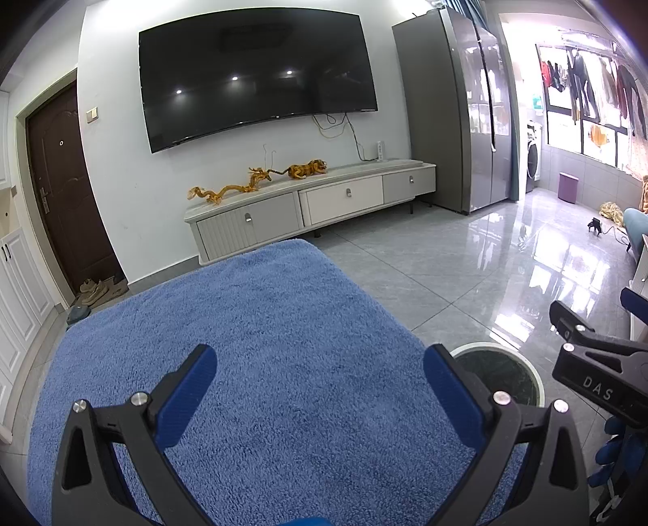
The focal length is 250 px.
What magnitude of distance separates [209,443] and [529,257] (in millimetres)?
1645

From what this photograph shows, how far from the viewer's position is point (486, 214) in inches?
67.50

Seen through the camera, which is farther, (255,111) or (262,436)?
(255,111)

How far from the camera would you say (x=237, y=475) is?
13.5 centimetres

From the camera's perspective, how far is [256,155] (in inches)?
55.08

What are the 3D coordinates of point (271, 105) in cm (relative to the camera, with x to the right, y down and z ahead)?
(-29.6, -101.4, 125.0)

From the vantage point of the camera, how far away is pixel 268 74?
3.724 ft

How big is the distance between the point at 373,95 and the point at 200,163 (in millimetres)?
1310

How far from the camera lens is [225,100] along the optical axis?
1.110m

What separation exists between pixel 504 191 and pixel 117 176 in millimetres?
3091

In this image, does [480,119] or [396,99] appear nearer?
[480,119]

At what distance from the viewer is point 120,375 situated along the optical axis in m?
0.225

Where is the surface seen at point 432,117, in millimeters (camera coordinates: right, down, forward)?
(884, -1224, 1543)

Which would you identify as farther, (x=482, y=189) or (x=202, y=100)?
(x=482, y=189)

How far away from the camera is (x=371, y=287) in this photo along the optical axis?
43.74 inches

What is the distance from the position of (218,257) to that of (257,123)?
2.827 feet

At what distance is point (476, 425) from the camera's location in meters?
0.055
